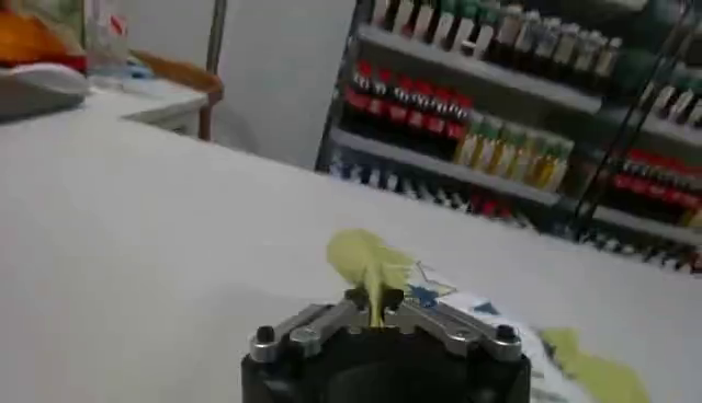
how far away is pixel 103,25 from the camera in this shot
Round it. roughly 2 feet
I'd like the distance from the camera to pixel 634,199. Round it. roughly 5 feet
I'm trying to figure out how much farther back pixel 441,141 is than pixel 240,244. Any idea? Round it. roughly 3 feet
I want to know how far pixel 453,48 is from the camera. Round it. roughly 4 feet
